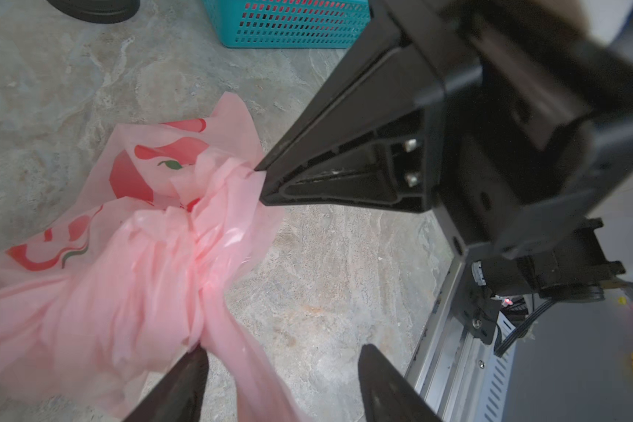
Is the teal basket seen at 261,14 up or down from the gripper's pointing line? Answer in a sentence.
In the end effector's frame, the vertical direction toward the teal basket seen at 261,14 is up.
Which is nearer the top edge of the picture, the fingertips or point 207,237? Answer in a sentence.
Point 207,237 is nearer the top of the picture than the fingertips.
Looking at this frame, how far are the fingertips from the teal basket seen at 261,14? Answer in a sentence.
The teal basket seen at 261,14 is located 39.0 cm from the end effector's fingertips.
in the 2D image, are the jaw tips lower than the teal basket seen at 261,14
Yes.
